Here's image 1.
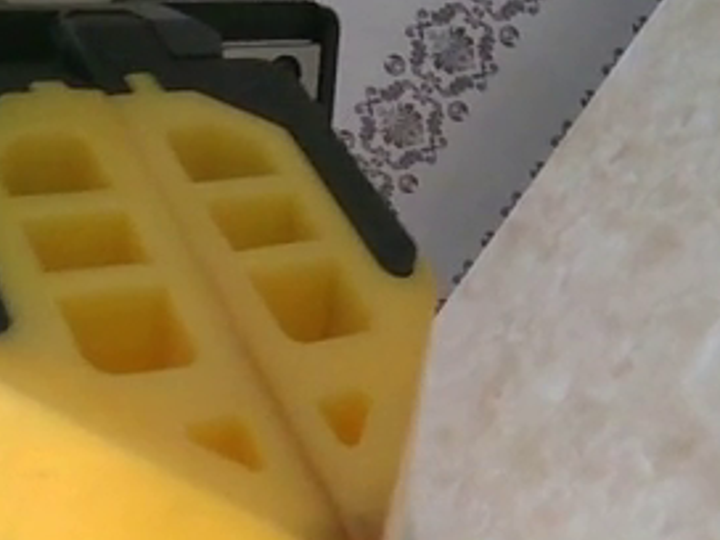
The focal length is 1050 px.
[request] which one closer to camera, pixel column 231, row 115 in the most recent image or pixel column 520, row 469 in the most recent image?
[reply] pixel column 231, row 115 in the most recent image
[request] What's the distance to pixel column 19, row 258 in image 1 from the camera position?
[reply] approximately 9.4 cm
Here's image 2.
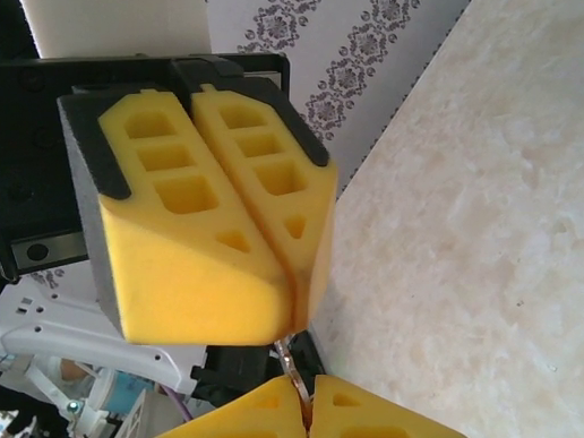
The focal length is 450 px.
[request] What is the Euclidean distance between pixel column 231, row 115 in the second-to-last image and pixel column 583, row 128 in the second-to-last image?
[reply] approximately 58.4 cm
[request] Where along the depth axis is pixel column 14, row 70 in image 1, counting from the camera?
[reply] approximately 12.5 cm
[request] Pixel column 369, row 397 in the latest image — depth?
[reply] approximately 7.9 cm
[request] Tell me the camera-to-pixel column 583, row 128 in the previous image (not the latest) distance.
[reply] approximately 68.0 cm
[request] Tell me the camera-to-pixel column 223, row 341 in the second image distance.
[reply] approximately 8.7 cm
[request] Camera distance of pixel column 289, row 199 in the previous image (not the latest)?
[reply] approximately 11.4 cm
